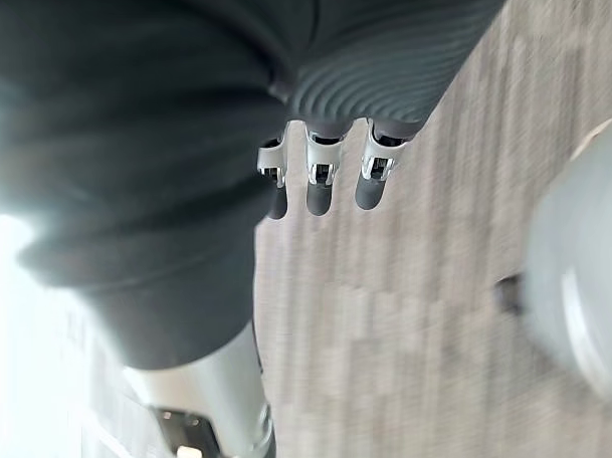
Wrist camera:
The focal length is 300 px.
(1) Is the point at (279, 337) farther from the camera than the point at (539, 424), or is it the other way around?
A: the point at (279, 337)
B: the point at (539, 424)
Solution: A
(2) What distance is the point at (419, 201) from the camera at?
A: 22.5 inches
B: 65.1 inches
C: 32.0 inches
D: 45.7 inches
Solution: A
(3) depth of the point at (366, 316)
A: 62.0 inches
B: 38.8 inches
C: 24.3 inches
Solution: C
(4) Please compare the point at (371, 353) and the point at (228, 173) and say which is nearer to the camera.
A: the point at (228, 173)
B: the point at (371, 353)
Solution: A
(5) Please tell me the depth of the point at (449, 301) as seen from the camera.
A: 53.9 inches
B: 21.1 inches
C: 33.7 inches
D: 13.2 inches
Solution: B
